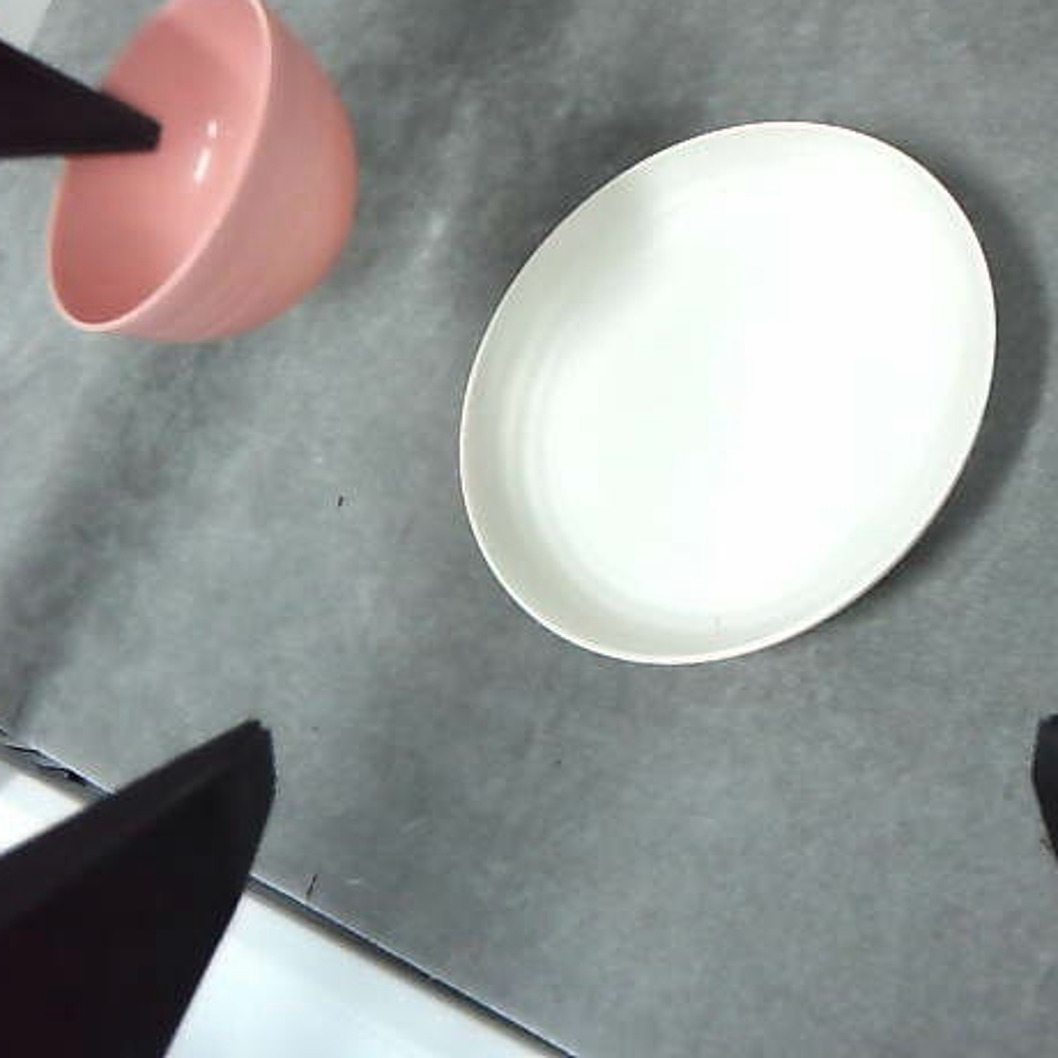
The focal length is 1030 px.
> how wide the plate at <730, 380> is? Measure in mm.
~197 millimeters
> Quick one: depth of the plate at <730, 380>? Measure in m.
~0.372 meters
